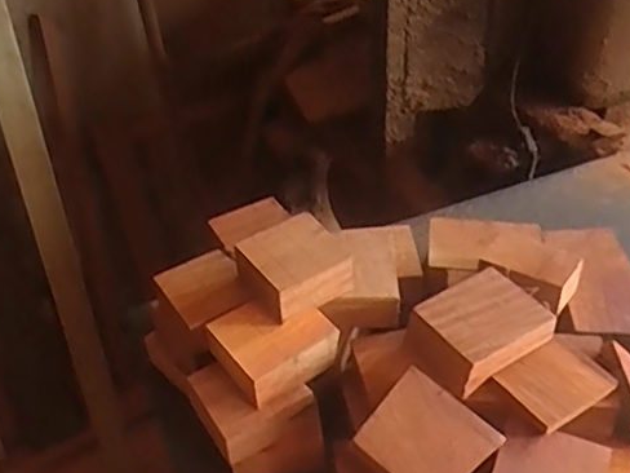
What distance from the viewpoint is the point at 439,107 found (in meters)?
0.89

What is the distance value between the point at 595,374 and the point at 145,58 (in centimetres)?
110.7

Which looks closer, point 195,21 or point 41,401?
point 195,21

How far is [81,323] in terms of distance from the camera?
4.309 feet

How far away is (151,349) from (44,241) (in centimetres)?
74.0

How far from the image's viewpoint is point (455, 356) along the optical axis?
417 mm

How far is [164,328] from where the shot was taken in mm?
494

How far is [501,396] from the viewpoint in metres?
0.42

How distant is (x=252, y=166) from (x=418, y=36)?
69.3cm

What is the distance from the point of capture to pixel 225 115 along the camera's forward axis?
4.813ft

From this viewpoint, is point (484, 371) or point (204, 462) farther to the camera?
point (204, 462)

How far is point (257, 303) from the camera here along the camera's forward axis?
44.4cm

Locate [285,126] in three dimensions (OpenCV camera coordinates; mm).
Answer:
(-55, -208, 1354)

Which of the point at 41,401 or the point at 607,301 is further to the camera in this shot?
the point at 41,401

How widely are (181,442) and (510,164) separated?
875mm

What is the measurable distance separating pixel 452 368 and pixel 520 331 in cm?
4.6

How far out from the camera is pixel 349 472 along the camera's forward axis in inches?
16.20

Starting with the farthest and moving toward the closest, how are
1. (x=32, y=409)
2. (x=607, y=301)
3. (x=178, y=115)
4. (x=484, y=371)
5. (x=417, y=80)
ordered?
(x=32, y=409) → (x=178, y=115) → (x=417, y=80) → (x=607, y=301) → (x=484, y=371)

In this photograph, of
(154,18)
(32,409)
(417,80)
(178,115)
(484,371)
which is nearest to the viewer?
(484,371)

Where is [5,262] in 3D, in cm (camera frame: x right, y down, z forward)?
(-59.8, 5.1, 137.3)

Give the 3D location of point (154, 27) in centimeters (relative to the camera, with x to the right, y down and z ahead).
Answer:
(-29.4, -38.1, 130.5)

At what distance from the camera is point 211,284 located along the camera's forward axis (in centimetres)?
46.7

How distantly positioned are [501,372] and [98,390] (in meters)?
1.14
